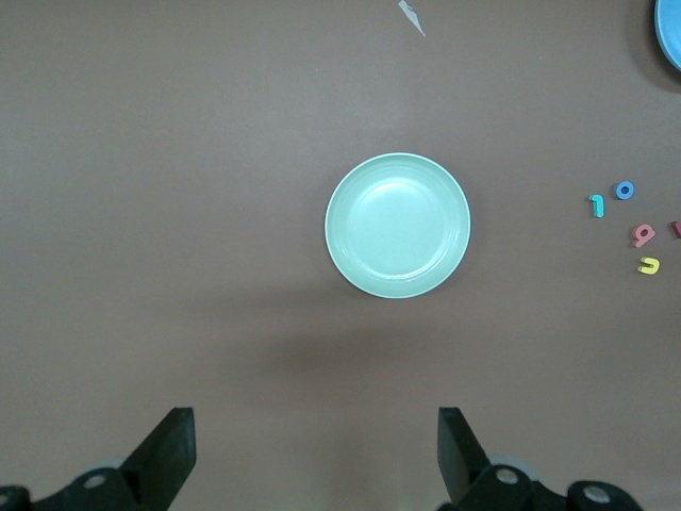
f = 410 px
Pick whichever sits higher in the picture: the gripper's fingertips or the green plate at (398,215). The green plate at (398,215)
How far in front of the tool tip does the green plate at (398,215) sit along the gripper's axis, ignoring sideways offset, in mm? 420
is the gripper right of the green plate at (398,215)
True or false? False
